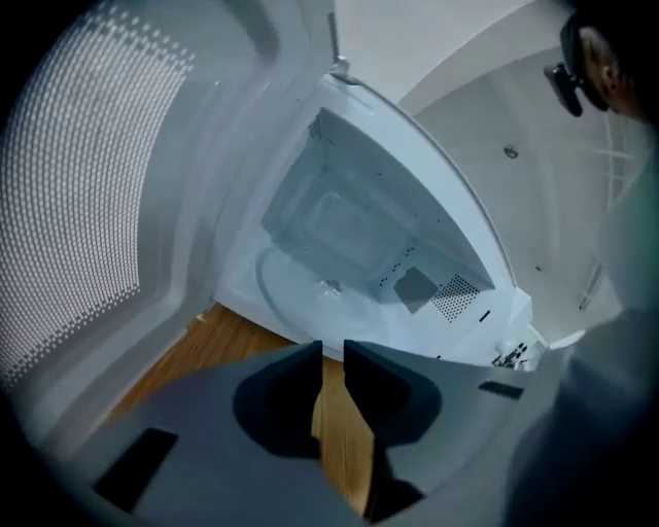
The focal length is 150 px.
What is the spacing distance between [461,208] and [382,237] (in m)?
0.261

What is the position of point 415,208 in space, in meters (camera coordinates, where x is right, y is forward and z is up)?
(0.145, 0.237, 0.096)

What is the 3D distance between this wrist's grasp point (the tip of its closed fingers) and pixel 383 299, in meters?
0.268

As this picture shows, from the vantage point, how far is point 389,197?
26.9 cm

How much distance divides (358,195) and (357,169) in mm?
88

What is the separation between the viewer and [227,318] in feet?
0.502

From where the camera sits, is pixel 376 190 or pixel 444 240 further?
pixel 376 190

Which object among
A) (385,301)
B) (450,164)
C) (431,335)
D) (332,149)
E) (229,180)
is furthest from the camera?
(385,301)

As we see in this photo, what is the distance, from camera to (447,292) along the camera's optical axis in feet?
0.699

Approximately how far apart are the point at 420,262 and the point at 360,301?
0.152m

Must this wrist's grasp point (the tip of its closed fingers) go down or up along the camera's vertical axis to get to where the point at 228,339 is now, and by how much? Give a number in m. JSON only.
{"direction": "down", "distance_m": 0.025}

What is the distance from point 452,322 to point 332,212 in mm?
312

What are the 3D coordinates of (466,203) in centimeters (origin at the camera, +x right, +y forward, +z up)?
(12.0, 10.5, 5.4)

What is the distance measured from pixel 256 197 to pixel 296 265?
16.8 cm

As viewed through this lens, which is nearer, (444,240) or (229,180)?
(229,180)

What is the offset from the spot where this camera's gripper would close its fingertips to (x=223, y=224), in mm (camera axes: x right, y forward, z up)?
(-79, -19, 80)

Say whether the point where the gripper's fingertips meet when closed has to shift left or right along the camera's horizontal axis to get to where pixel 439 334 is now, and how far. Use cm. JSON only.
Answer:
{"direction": "right", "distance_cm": 15.4}

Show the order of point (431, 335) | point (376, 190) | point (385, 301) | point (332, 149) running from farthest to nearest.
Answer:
1. point (385, 301)
2. point (376, 190)
3. point (431, 335)
4. point (332, 149)

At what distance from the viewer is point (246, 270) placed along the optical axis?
16.8cm

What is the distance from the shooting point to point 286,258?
25.7 centimetres

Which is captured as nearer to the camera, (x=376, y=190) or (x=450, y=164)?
(x=450, y=164)

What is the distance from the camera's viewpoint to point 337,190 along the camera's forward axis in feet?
1.052

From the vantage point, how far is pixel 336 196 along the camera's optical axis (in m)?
0.327

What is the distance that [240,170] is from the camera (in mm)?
73

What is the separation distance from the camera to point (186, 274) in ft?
0.268

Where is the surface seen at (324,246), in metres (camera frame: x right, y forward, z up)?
(-0.013, 0.384, 0.045)

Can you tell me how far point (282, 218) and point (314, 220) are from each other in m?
0.077
